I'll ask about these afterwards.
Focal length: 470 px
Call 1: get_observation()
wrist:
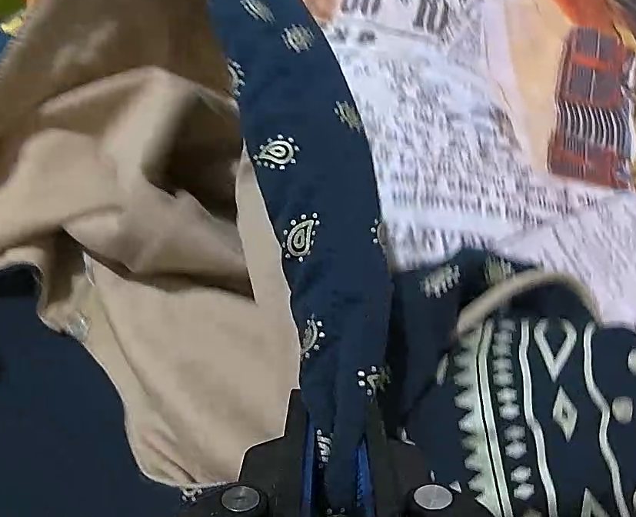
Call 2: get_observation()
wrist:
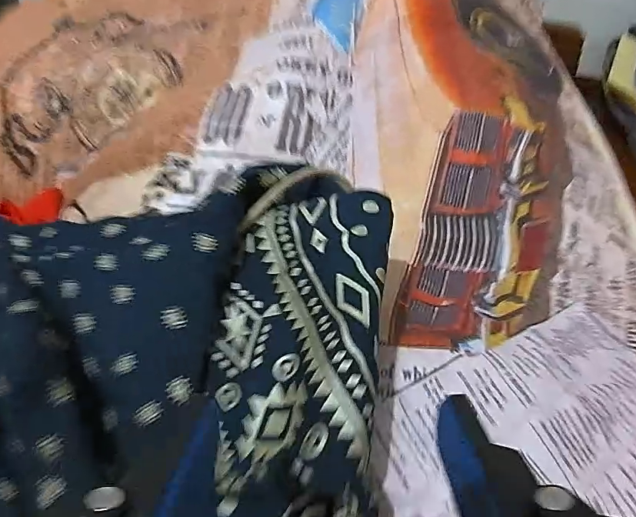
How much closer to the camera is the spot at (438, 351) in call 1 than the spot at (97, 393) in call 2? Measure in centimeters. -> 6.0
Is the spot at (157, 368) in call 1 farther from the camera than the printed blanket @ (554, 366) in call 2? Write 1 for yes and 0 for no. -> 0
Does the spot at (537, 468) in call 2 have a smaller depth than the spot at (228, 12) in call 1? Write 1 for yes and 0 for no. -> 0
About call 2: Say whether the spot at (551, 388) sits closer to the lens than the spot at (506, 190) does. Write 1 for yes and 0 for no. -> 1
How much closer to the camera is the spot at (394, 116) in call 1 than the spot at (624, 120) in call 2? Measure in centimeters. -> 80.5
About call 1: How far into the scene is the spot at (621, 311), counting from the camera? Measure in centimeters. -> 16.6
